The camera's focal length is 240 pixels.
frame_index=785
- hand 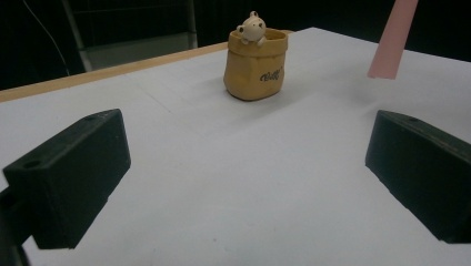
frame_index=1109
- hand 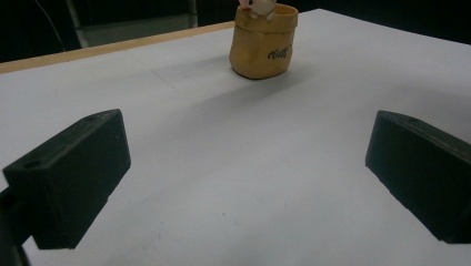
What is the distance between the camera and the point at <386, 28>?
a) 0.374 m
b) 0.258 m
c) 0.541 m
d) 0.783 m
c
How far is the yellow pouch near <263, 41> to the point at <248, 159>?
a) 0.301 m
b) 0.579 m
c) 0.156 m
c
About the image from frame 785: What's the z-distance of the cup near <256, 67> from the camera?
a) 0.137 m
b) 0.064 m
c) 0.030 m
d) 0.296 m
d
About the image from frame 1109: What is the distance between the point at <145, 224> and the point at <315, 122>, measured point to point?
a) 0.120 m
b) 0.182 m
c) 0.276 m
b
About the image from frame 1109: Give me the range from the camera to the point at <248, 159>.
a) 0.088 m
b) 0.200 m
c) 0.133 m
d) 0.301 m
b
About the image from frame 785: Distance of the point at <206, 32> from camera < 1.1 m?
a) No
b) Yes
a
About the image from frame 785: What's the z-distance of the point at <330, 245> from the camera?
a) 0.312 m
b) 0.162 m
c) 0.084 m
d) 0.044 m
b
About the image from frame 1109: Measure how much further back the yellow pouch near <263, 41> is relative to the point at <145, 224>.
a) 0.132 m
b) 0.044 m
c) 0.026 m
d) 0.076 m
a
